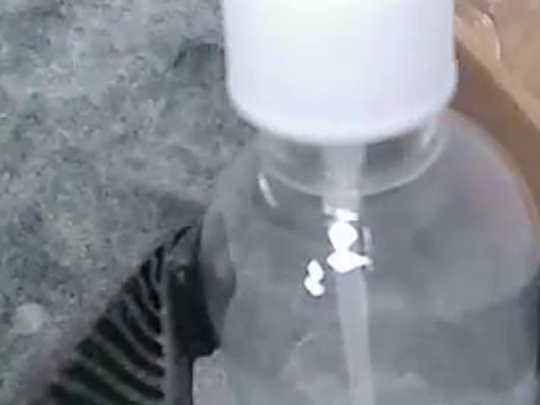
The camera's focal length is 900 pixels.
Query: Of the spot at pixel column 479, row 203 and the spot at pixel column 157, row 215, which lies nearer to the camera?
[a] the spot at pixel column 479, row 203
[b] the spot at pixel column 157, row 215
Result: [a] the spot at pixel column 479, row 203
Query: Which is more close to camera, the spot at pixel column 163, row 48 or the spot at pixel column 386, row 245?
[a] the spot at pixel column 163, row 48
[b] the spot at pixel column 386, row 245
Result: [b] the spot at pixel column 386, row 245
Query: Looking at this photo, would you say the spot at pixel column 44, row 145 is nearer to the camera than the spot at pixel column 533, row 322?
[a] Yes
[b] No
Result: [b] No
Query: I'd like the distance from the camera to the spot at pixel column 433, row 217.
[a] 20 centimeters
[b] 11 centimeters
[c] 39 centimeters
[d] 6 centimeters
Result: [b] 11 centimeters
